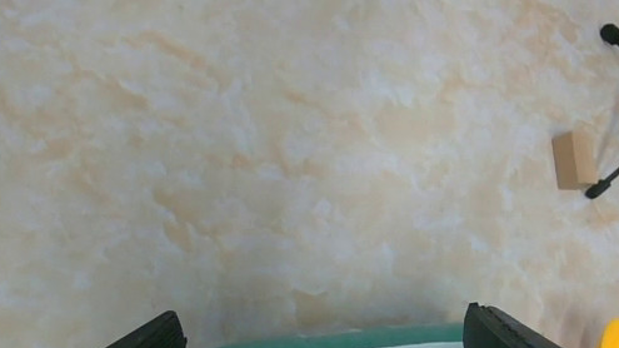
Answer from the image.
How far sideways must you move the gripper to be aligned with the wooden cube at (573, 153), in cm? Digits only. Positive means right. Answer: 22.5
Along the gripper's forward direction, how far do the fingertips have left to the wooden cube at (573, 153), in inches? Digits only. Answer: 12.2
